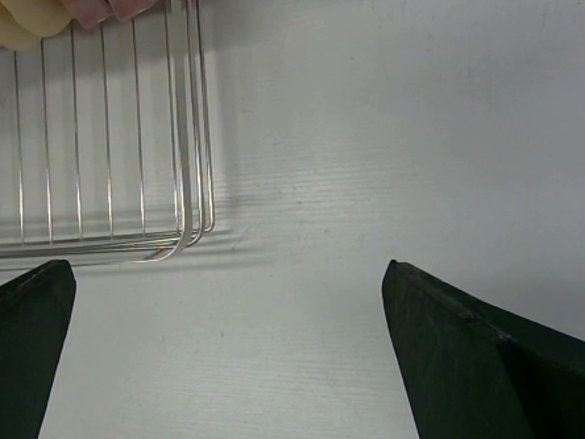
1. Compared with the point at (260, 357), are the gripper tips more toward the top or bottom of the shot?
The gripper tips are nearer the top of the shot than the point at (260, 357).
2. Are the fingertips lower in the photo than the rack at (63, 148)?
Yes.
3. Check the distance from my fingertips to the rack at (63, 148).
Something like 0.352 meters.
